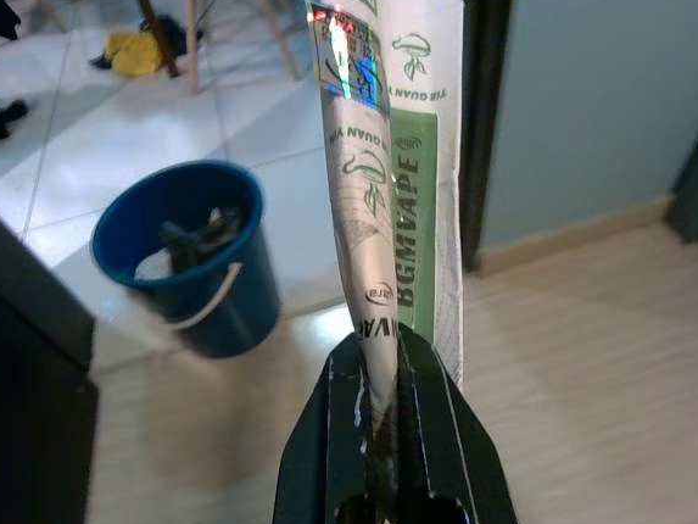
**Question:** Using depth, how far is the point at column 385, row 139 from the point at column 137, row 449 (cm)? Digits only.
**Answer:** 89.5

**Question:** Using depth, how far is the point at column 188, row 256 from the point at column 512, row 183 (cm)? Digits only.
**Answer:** 54.9

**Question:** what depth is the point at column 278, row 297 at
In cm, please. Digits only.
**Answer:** 97.2

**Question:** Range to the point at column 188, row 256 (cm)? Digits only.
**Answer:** 84.3

